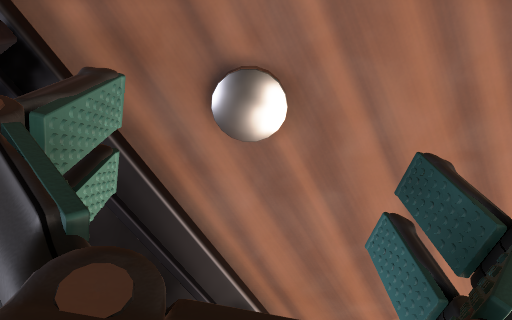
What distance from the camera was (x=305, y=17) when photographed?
0.681 ft

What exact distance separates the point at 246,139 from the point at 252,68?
0.052 meters

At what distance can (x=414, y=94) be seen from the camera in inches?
9.09

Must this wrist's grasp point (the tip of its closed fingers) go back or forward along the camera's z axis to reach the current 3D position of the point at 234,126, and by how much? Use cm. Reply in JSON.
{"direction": "forward", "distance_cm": 10.1}

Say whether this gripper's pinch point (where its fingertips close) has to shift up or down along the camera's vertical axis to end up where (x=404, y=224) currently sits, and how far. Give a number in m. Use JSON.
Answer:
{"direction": "down", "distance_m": 0.022}

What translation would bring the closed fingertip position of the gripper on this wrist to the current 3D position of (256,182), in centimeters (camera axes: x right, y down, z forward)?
(-0.2, 1.4, 13.7)

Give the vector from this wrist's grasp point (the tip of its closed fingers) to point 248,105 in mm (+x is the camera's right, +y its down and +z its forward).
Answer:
(-7, -43, 92)

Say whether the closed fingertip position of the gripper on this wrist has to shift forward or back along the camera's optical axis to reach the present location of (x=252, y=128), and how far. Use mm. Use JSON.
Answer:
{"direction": "forward", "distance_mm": 101}

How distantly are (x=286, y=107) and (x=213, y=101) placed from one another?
0.052 meters

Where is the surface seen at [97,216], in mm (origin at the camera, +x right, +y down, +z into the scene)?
(-132, 47, 264)

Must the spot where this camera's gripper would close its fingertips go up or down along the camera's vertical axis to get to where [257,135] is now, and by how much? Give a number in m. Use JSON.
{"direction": "up", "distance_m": 0.023}

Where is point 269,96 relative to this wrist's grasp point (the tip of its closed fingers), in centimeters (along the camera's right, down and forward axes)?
(0.7, -4.9, 9.1)

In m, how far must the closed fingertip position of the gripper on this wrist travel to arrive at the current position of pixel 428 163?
0.063

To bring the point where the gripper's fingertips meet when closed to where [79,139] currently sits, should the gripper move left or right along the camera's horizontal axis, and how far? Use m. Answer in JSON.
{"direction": "left", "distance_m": 0.052}

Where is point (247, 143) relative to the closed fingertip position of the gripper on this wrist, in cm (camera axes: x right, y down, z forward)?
(-0.9, -1.8, 12.0)

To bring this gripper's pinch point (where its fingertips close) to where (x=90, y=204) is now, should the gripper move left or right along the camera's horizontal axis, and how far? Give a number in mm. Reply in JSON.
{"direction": "left", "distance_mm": 60}

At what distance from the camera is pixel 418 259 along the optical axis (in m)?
0.113

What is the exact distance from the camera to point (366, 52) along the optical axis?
0.218m

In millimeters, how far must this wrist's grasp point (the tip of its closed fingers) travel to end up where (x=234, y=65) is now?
118
